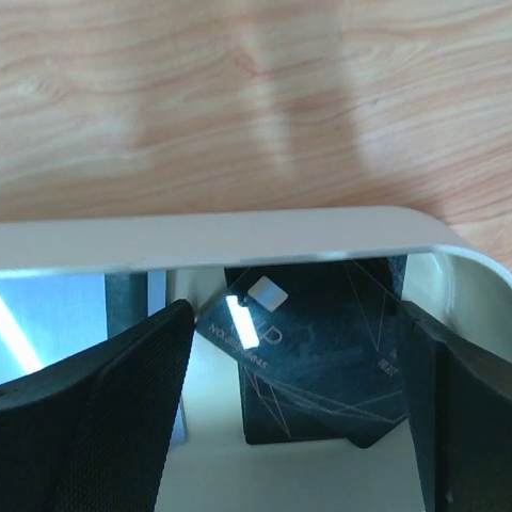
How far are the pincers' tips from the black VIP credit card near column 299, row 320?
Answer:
about 1.2 centimeters
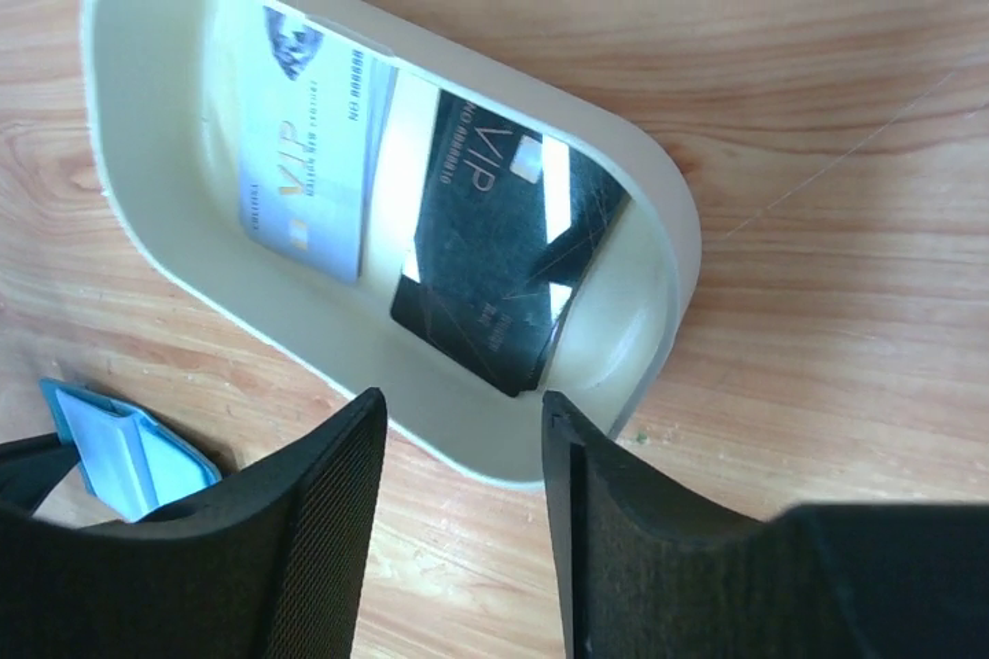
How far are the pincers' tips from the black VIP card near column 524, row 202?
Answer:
about 5.8 centimeters
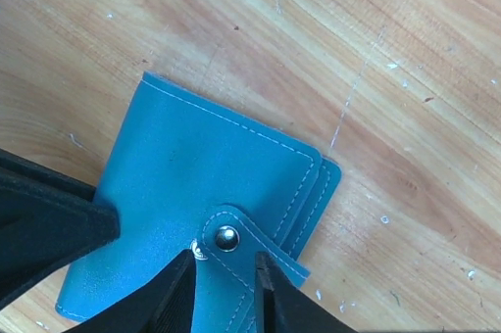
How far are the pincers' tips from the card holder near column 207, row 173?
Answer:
about 3.3 centimeters
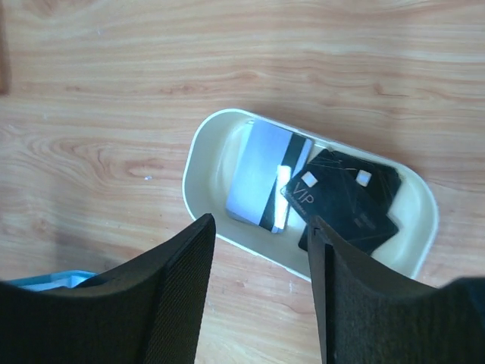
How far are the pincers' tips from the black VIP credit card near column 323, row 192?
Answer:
about 12.4 centimeters
